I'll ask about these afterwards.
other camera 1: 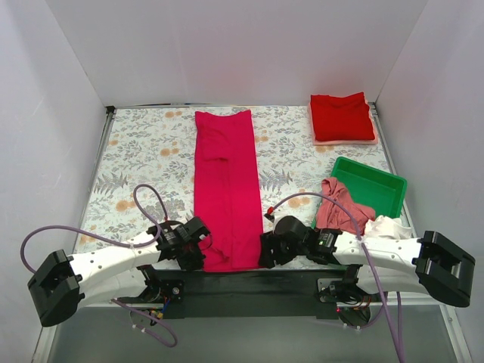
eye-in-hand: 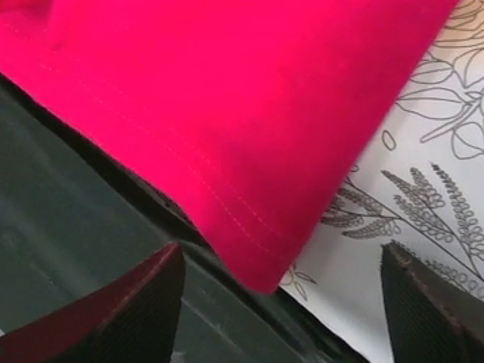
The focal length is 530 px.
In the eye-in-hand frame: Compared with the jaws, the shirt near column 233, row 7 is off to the left.
